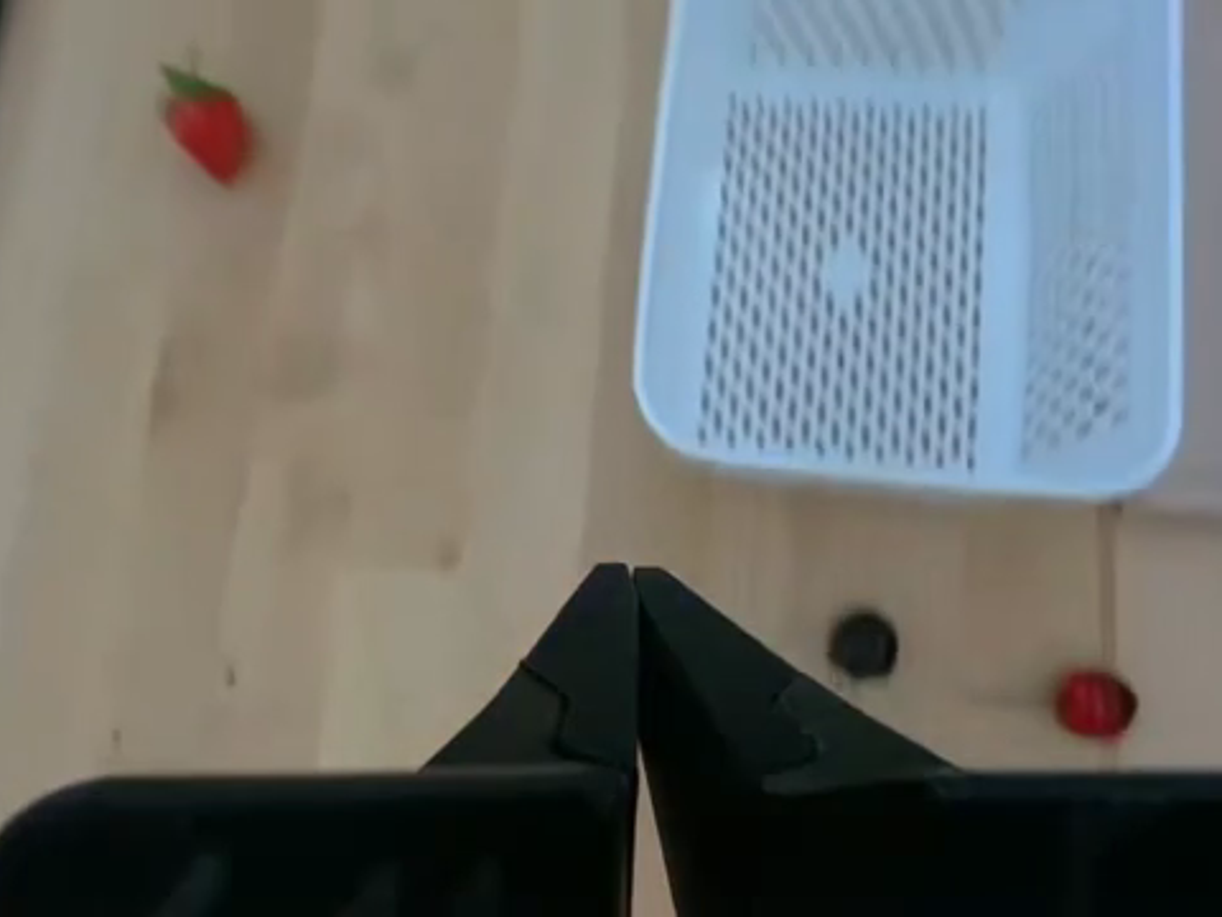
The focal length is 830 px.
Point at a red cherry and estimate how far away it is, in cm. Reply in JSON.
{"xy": [1098, 704], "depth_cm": 26.9}
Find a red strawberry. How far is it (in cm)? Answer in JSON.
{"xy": [204, 115], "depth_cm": 32.8}
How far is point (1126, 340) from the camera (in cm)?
24.2
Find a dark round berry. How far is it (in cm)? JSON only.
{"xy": [866, 635], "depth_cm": 28.4}
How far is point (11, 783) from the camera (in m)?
0.32
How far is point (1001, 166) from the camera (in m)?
0.31
